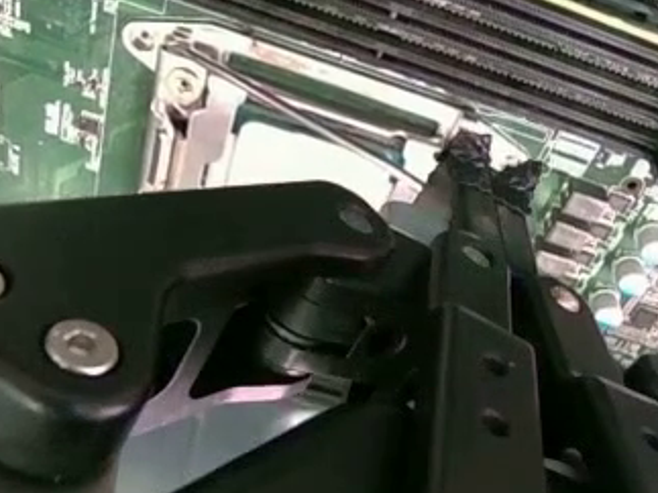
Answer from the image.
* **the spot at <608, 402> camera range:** 9.3 cm
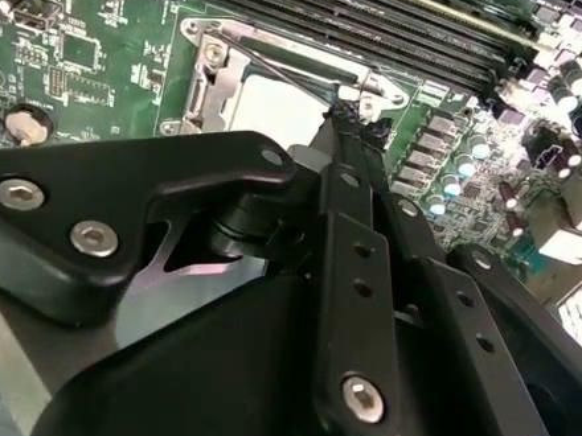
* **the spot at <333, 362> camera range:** 6.6 cm
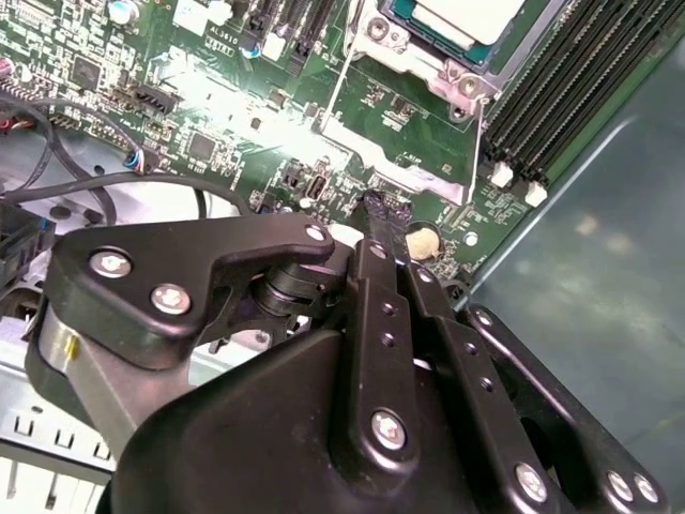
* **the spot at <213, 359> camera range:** 17.3 cm
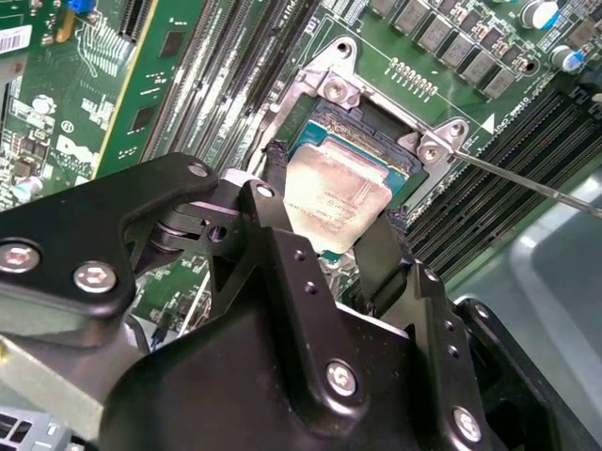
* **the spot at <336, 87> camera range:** 13.8 cm
